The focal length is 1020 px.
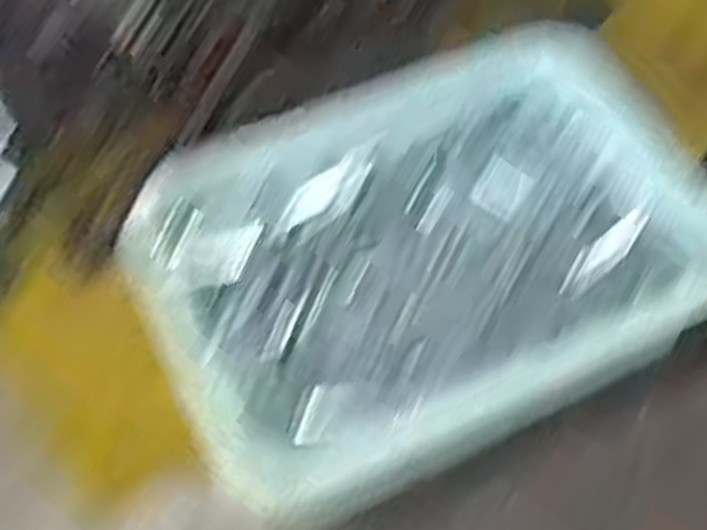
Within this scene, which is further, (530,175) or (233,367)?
(530,175)

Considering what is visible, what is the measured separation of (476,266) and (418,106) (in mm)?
67

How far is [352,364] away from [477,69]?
0.125 metres

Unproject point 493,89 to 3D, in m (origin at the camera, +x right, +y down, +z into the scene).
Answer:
(0.053, -0.066, 0.380)

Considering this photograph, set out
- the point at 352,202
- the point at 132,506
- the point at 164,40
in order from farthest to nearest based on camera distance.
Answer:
the point at 164,40 → the point at 352,202 → the point at 132,506

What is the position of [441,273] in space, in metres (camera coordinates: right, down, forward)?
(0.031, 0.003, 0.361)

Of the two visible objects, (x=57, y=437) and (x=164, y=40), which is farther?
(x=164, y=40)

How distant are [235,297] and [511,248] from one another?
99 mm

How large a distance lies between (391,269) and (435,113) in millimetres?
65

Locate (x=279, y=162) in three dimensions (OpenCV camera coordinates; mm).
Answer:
(-26, -37, 367)

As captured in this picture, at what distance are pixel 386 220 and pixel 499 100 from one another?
0.064 m

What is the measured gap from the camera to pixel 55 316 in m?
0.363

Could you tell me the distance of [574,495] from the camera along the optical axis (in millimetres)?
318

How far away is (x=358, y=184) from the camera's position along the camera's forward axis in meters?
0.369

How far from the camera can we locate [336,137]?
37.7 centimetres

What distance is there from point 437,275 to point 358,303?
31 mm

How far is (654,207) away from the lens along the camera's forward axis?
1.097 ft

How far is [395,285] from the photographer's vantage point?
35.5cm

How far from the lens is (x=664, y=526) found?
31.5cm

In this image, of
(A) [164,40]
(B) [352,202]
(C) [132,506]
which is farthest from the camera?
(A) [164,40]

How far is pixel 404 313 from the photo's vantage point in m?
0.350

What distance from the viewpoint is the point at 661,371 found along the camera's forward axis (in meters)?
0.352
